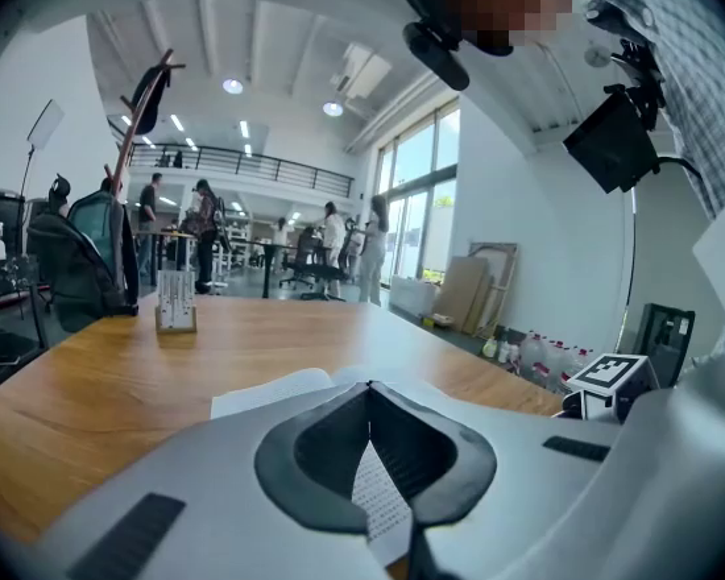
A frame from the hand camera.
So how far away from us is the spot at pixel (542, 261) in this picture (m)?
1.778
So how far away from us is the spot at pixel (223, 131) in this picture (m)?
3.376
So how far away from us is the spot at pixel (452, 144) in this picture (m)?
2.911
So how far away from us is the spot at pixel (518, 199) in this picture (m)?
1.957
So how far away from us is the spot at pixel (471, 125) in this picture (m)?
2.355
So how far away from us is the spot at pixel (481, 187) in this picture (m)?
2.360
